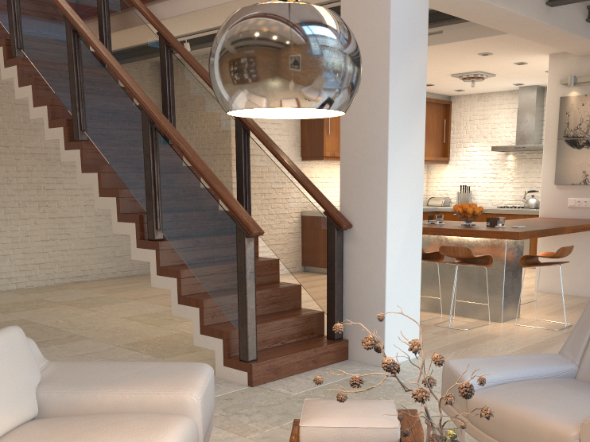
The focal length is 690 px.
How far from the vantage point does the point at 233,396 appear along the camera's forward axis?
14.3 feet

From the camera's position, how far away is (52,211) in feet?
30.8

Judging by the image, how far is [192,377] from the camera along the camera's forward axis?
303cm

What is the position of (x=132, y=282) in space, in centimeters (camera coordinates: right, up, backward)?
(-223, -85, -957)

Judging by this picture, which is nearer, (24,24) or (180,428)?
(180,428)

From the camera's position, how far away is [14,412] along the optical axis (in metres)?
2.69

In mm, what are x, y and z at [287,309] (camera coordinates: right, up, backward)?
(-61, -703, -5478)

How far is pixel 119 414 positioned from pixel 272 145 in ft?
10.6

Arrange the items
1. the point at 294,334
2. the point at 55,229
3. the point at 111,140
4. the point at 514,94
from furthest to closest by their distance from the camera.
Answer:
the point at 514,94
the point at 55,229
the point at 111,140
the point at 294,334

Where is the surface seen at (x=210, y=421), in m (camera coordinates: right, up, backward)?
(-0.39, -0.91, -3.08)

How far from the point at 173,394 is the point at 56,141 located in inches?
286

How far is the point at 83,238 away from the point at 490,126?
6.86 meters

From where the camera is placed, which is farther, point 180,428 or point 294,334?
point 294,334

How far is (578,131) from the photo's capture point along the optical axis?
26.8 ft

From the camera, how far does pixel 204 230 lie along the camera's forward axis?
489 centimetres

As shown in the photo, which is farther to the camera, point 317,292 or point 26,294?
point 26,294

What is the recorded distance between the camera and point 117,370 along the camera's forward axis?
10.2 ft

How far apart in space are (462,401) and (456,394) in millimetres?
46

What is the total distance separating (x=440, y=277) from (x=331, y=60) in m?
5.96

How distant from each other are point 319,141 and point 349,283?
17.2 feet

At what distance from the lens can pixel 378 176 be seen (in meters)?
5.01

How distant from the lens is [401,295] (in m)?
5.14

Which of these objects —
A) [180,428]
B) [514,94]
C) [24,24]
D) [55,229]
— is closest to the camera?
[180,428]
